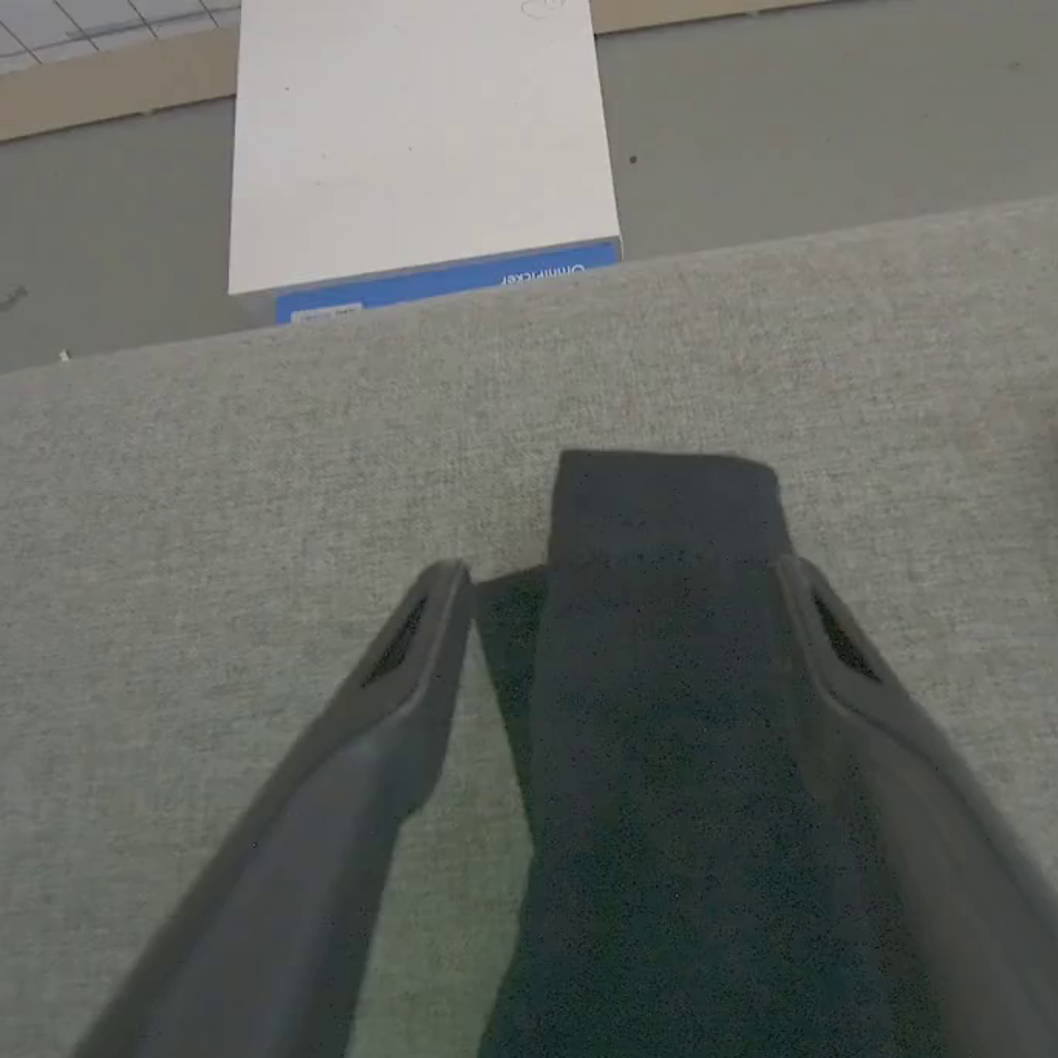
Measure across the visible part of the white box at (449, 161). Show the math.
Real span ≈ 23.0 cm
Endpoints: (232, 161), (610, 161)
Span in the image = 610 - 232 = 378 px
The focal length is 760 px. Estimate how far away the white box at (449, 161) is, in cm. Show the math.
Distance from the camera = focal length × real span / span in the image = 760 × 23.0 / 378 = 46.2 cm
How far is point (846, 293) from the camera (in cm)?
15.6
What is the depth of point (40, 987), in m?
0.128
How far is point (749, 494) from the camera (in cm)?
14.0
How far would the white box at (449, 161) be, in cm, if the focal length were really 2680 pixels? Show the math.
Distance from the camera = focal length × real span / span in the image = 2680 × 23.0 / 378 = 163.1 cm
